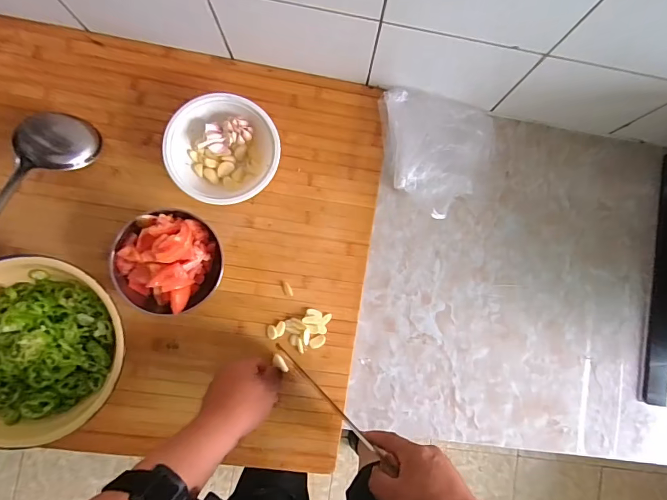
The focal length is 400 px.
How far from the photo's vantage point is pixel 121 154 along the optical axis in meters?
0.581

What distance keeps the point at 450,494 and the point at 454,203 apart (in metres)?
0.392

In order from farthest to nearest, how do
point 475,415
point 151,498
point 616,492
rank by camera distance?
point 616,492 > point 475,415 > point 151,498

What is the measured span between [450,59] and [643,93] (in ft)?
0.871

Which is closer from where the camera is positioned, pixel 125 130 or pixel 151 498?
pixel 151 498

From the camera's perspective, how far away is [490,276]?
0.603 metres

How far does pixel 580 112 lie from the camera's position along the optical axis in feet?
1.935

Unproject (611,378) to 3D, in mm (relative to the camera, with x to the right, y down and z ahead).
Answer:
(445, 205, 611)

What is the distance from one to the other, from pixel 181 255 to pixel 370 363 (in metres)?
0.304

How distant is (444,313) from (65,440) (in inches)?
20.74

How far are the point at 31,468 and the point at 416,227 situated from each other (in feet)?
4.575

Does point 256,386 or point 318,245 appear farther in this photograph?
point 318,245

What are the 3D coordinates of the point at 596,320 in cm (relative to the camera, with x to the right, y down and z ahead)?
(42.0, 11.2, 61.1)

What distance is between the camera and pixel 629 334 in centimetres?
61.5

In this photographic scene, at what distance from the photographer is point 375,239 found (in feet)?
1.988

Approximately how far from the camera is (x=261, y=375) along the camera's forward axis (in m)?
0.515

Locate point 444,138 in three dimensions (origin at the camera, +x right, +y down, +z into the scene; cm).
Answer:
(16.4, -16.4, 57.7)

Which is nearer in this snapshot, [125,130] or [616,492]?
[125,130]

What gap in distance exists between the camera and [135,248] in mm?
519

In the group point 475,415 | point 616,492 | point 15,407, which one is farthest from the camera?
point 616,492

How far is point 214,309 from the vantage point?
567 mm

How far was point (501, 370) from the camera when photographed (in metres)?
0.606

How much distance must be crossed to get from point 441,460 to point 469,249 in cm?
30.8
